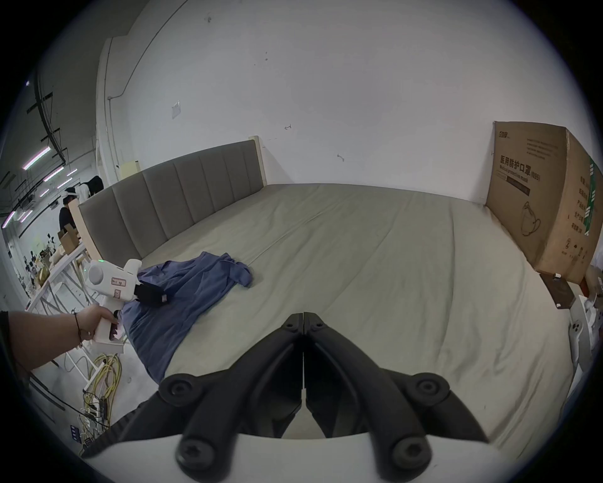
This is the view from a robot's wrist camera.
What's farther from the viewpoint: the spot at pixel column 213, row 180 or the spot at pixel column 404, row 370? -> the spot at pixel column 213, row 180
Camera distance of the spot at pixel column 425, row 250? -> Somewhere near 16.6 in.
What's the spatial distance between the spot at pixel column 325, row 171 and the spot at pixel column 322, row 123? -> Estimated: 12.2 in.
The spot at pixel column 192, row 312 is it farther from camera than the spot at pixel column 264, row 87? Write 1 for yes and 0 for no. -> 0
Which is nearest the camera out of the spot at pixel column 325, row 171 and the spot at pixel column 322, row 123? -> Going with the spot at pixel column 322, row 123.
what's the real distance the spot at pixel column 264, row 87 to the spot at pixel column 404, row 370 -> Estimated: 58.4 in.
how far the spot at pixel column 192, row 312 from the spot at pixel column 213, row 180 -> I get 30.8 in.
